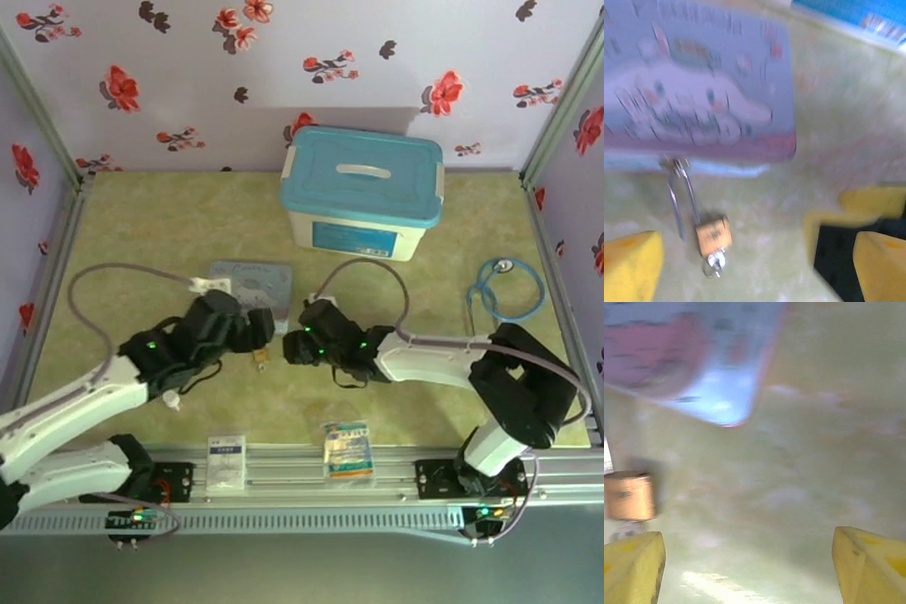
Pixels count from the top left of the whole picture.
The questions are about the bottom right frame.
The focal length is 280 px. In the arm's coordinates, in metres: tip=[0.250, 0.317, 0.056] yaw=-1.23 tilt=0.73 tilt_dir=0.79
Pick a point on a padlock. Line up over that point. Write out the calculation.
Padlock: at (629, 495)
Going straight down, the gripper lands at: (782, 526)
Error right in the image ≈ -0.080 m
Error up in the image ≈ 0.017 m
Image right, in the arm's axes = (cos(yaw), sin(yaw)) = (cos(-1.23), sin(-1.23)) = (0.334, -0.942)
Image up, in the arm's axes = (-sin(yaw), cos(yaw)) = (0.942, 0.334)
Move = error right × image right + error up × image up = -0.080 × (0.334, -0.942) + 0.017 × (0.942, 0.334) = (-0.011, 0.081) m
Target = tip + move = (0.250, 0.317) + (-0.011, 0.081) = (0.239, 0.398) m
Length of the move = √((-0.011)² + 0.081²) = 0.082 m
Lined up already (within 0.02 m)? 0.082 ≥ 0.02, so no
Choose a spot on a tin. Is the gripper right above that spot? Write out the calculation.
Tin: at (656, 343)
Going straight down, the gripper lands at: (782, 526)
Error right in the image ≈ -0.016 m
Error up in the image ≈ 0.062 m
Image right, in the arm's axes = (cos(yaw), sin(yaw)) = (cos(-1.23), sin(-1.23)) = (0.334, -0.942)
Image up, in the arm's axes = (-sin(yaw), cos(yaw)) = (0.942, 0.334)
Move = error right × image right + error up × image up = -0.016 × (0.334, -0.942) + 0.062 × (0.942, 0.334) = (0.053, 0.036) m
Target = tip + move = (0.250, 0.317) + (0.053, 0.036) = (0.303, 0.353) m
Length of the move = √(0.053² + 0.036²) = 0.064 m
Lined up (within 0.02 m)? 0.064 ≥ 0.02, so no
